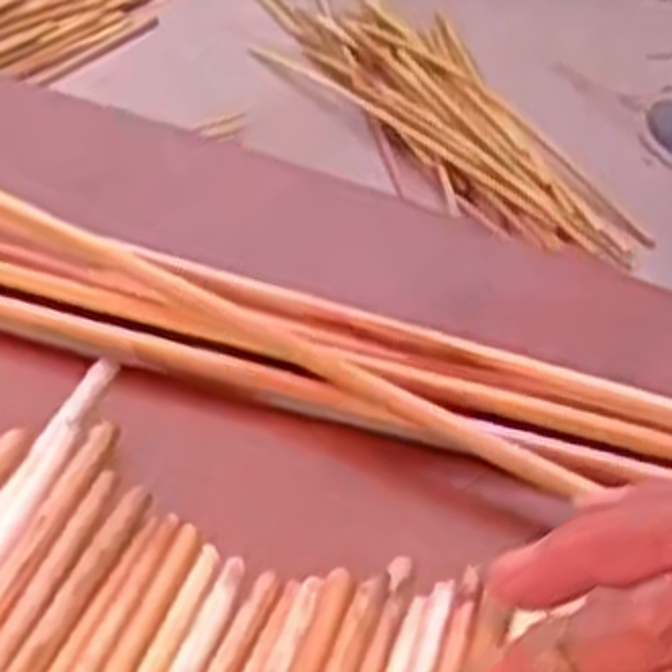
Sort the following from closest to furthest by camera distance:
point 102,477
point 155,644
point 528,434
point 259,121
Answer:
point 155,644
point 102,477
point 528,434
point 259,121

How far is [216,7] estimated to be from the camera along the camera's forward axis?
1.701 meters

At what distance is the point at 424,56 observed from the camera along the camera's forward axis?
1590 mm

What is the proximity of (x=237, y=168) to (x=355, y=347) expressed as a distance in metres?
0.150

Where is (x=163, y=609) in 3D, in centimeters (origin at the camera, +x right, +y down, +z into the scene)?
(-5.0, 8.0, 42.4)

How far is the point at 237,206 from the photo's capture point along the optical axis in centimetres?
64.6

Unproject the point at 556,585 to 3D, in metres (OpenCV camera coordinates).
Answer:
(0.048, 0.054, 0.312)

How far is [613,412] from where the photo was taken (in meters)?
0.513

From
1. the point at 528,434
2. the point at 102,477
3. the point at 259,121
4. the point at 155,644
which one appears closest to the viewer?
the point at 155,644

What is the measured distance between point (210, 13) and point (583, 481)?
1.294 meters

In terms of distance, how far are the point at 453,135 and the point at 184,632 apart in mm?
1110

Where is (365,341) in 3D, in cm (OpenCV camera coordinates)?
(1.1, 0.2, 53.1)

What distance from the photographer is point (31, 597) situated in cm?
42.0

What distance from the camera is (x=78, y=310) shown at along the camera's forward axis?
562 millimetres

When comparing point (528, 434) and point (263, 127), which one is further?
point (263, 127)

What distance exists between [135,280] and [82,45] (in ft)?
3.451

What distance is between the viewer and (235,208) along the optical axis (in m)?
0.645

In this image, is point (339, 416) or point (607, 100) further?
point (607, 100)

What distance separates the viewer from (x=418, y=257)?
62.8 centimetres

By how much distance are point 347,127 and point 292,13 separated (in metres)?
0.240

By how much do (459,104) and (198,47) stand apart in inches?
12.50

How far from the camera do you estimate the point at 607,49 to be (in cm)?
161.8
